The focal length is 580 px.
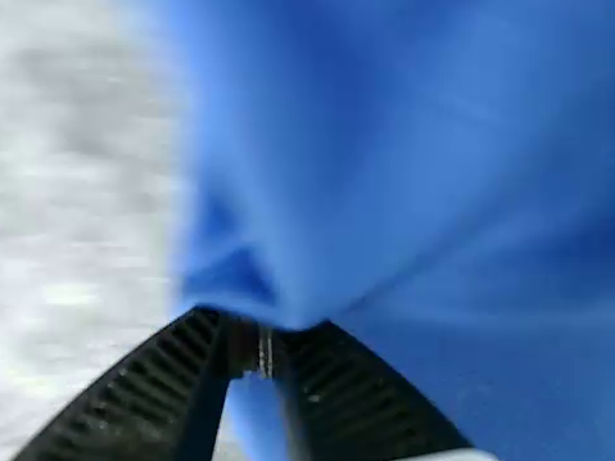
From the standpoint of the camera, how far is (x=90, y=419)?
0.293ft

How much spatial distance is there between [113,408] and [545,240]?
92mm

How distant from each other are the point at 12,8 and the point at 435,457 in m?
0.106

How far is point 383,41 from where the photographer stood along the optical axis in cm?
10.9

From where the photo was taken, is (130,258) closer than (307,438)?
No

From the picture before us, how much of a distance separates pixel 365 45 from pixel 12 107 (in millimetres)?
72

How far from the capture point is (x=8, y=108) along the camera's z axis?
0.116 m

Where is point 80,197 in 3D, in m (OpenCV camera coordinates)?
(-0.050, -0.007, 0.125)

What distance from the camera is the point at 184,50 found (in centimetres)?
10.7

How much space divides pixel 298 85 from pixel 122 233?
5.3 centimetres

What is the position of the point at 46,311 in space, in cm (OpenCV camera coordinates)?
(-6.2, 1.9, 13.8)

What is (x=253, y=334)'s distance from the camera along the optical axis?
122mm

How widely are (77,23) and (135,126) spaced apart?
0.022 meters

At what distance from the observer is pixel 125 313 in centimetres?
13.9

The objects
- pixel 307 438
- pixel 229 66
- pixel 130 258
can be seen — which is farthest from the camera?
pixel 130 258

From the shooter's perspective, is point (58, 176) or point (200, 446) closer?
point (200, 446)

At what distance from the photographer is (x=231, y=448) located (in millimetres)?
156

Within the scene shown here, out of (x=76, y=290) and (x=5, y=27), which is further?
(x=76, y=290)

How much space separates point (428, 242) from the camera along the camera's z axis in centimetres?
12.7

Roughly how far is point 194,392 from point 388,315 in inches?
2.08

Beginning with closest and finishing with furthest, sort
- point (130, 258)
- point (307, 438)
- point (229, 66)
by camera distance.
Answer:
point (307, 438)
point (229, 66)
point (130, 258)

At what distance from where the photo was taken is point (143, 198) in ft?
0.415

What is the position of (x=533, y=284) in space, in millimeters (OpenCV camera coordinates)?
(49, 12, 131)
